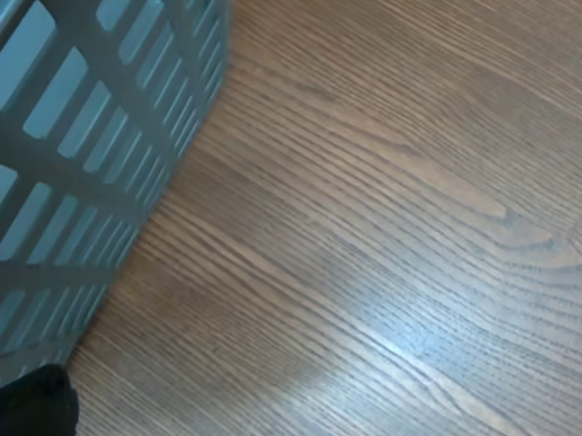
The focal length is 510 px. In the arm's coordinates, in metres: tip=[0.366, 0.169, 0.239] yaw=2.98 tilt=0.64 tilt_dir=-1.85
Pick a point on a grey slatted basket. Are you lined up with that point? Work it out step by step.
Grey slatted basket: at (7, 137)
Where the gripper would land if lowered vertically: (291, 334)
Error right in the picture ~ -0.072 m
Error up in the picture ~ 0.054 m
Picture right, in the arm's axes = (cos(yaw), sin(yaw)) = (cos(2.98), sin(2.98)) = (-0.987, 0.161)
Picture up, in the arm's axes = (-sin(yaw), cos(yaw)) = (-0.161, -0.987)
Move = error right * picture right + error up * picture up = -0.072 * (-0.987, 0.161) + 0.054 * (-0.161, -0.987) = (0.062, -0.065) m
New position = tip + move = (0.366, 0.169) + (0.062, -0.065) = (0.428, 0.104) m
Distance to move = sqrt(0.062**2 + (-0.065)**2) = 0.090 m
Lined up (within 0.02 m)? 0.090 >= 0.02, so no
